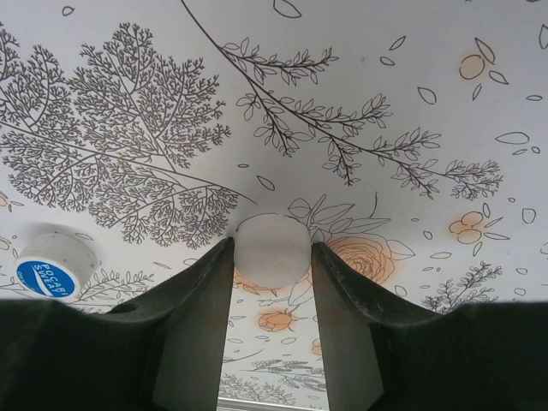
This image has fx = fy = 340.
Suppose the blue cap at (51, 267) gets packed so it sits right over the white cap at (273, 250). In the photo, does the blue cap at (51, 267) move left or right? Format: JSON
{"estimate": "right"}
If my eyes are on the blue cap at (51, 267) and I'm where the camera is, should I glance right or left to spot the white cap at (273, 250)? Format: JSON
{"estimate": "right"}
